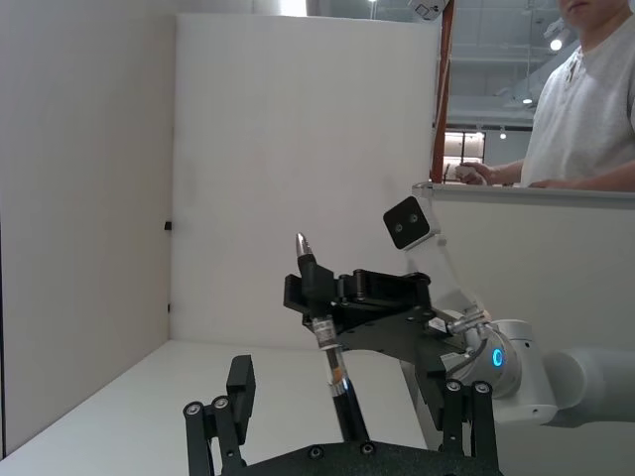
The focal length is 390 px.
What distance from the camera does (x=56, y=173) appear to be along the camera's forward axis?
0.499m

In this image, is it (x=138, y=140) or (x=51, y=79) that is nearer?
(x=51, y=79)

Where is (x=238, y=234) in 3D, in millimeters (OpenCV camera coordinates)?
(-163, 5, 796)

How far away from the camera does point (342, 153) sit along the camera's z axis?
769 mm

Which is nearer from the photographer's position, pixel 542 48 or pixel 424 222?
pixel 424 222

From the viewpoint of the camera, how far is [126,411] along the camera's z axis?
0.564 m

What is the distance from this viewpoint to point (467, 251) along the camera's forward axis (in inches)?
26.45

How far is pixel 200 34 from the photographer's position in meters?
0.750

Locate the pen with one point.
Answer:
(335,369)

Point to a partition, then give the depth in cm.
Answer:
(525,192), 65.5 cm

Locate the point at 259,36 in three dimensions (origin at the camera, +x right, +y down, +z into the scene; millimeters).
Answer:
(-114, -377, 747)

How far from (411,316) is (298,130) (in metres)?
0.594

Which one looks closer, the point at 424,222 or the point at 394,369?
the point at 424,222

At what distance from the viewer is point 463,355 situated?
0.287m

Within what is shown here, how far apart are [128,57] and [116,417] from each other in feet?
1.782

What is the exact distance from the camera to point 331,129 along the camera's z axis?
764 mm

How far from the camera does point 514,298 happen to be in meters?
0.677

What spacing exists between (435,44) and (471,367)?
2.162 feet

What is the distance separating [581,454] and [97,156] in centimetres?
95.3
